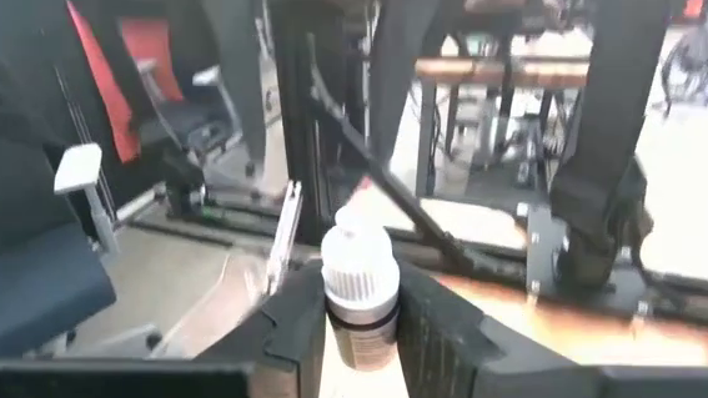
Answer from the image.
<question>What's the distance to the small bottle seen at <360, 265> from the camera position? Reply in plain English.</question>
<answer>The depth is 84 mm.</answer>
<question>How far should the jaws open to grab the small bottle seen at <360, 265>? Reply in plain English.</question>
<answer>Approximately 16 mm.</answer>
